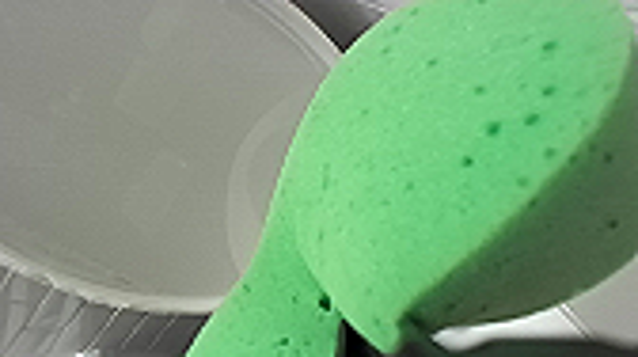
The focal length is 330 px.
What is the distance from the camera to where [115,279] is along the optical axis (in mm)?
344

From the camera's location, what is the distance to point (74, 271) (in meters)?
0.322

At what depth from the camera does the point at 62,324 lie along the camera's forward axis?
73.4 centimetres

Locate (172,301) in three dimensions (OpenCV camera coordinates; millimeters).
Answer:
(-150, 132, 361)

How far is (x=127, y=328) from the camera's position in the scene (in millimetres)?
840

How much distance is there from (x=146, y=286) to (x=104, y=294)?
0.039m

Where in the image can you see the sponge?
(457, 172)

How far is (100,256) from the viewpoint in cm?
33.4

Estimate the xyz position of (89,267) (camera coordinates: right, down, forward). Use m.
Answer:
(-0.222, 0.087, 0.332)

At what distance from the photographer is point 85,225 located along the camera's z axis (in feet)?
1.040

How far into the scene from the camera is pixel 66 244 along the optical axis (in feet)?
1.047

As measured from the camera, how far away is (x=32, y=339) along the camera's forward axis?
0.715 m
